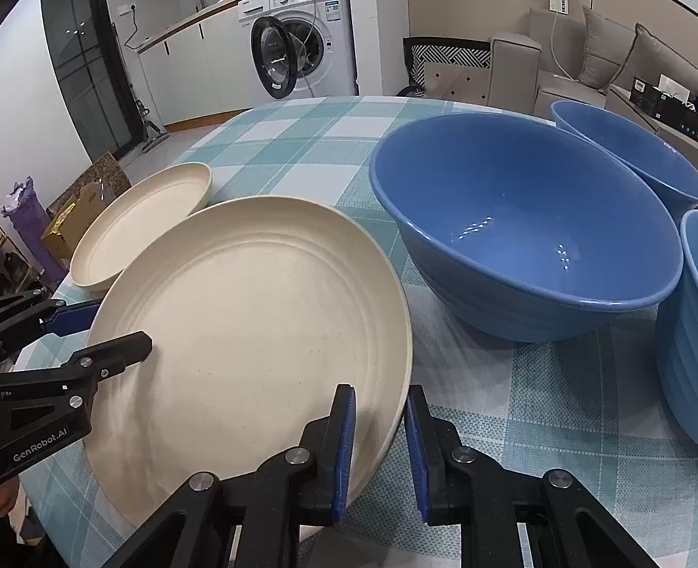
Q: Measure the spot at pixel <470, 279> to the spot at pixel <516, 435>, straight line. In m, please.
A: approx. 0.092 meters
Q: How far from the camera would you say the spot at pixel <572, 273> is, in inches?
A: approx. 6.5 inches
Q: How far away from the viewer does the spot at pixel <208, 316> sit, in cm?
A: approx. 18.2 centimeters
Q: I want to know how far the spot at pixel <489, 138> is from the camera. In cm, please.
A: approx. 18.6 centimeters
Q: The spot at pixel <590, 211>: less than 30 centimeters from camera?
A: yes
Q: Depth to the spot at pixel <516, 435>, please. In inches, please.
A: approx. 5.1 inches
